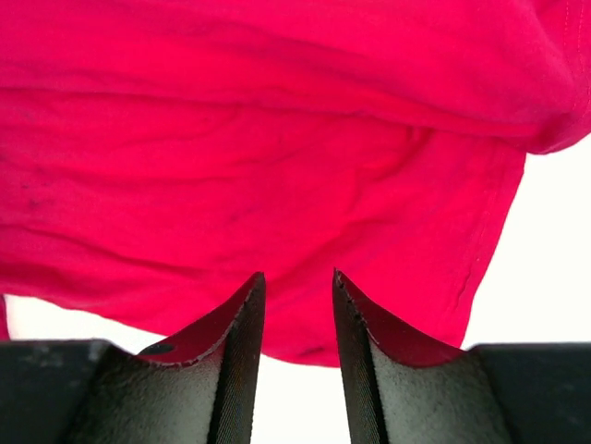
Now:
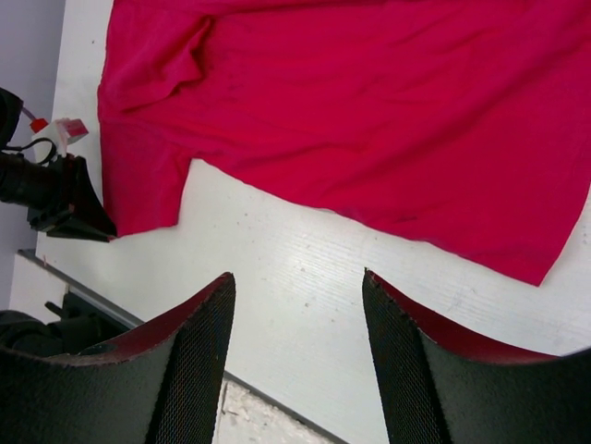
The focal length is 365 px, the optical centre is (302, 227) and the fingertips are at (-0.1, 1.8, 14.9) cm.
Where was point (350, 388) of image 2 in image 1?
out of view
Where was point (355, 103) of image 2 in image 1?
[224, 230]
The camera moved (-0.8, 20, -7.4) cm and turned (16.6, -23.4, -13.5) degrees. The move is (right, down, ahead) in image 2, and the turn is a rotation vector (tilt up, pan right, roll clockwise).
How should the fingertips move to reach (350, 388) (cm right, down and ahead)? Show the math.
In image 1: out of view, so can't triangulate
Depth by eye: about 34.6 cm
Right of the camera = (x - centre x) * depth / focal length = (350 - 302) * 34.6 / 365 = 4.6 cm
Down from the camera = (y - centre y) * depth / focal length = (388 - 227) * 34.6 / 365 = 15.3 cm
From the fingertips = (right, down, depth) - fingertips = (4.6, 15.3, 34.6) - (-0.1, 1.8, 14.9) = (4.7, 13.5, 19.7) cm
Between the fingers? no
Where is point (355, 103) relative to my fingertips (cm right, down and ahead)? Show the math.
In image 1: (224, 230)
Lens distortion: small
Corrected for the turn = (224, 230) rotated by (-16.6, 23.4, 13.5) degrees = (363, 338)
Disparity in y = 338 - 103 = 235 px
Pixels from centre = 338 - 227 = 111 px
Depth = (focal length * move down - pixels from centre * move ahead) / disparity = (365 * 20 - 111 * (-7.4)) / 235 = (7300 - (-821.4)) / 235 = 8121.4 / 235 = 34.6 cm
Right of the camera: about 5.1 cm
Down from the camera: about -11.9 cm
From the fingertips = (right, down, depth) - fingertips = (5.1, -11.9, 34.6) - (-0.1, 1.8, 14.9) = (5.2, -13.7, 19.7) cm
Between the fingers? no
